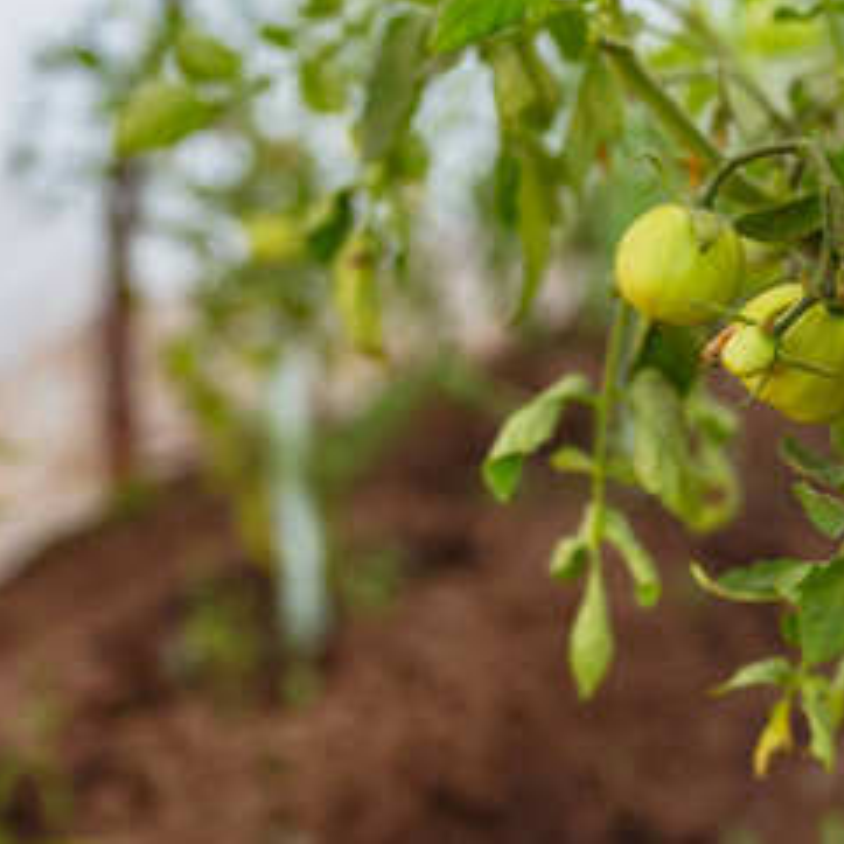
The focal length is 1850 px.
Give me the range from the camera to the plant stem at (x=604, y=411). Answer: about 676 mm
